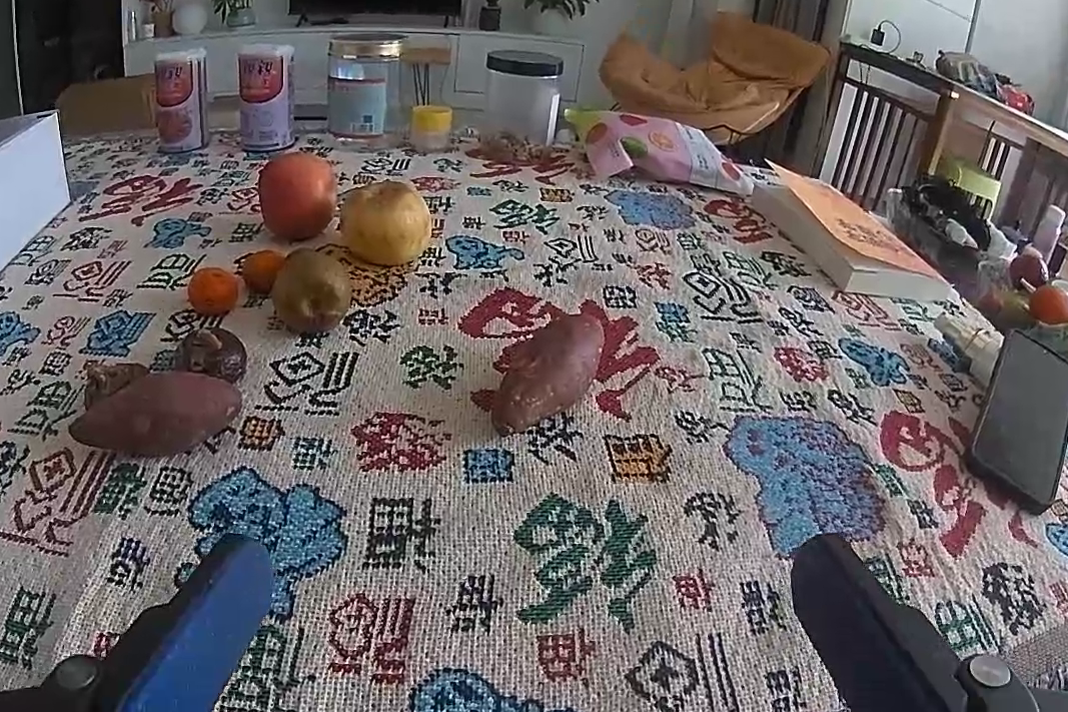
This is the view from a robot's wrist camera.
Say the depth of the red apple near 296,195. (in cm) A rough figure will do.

42 centimetres

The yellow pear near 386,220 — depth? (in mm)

409 millimetres

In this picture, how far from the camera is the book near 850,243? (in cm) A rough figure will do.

50 centimetres

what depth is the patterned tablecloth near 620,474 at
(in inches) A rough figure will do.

12 inches

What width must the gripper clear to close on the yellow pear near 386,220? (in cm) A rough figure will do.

7 centimetres

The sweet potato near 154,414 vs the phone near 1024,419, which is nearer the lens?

The sweet potato

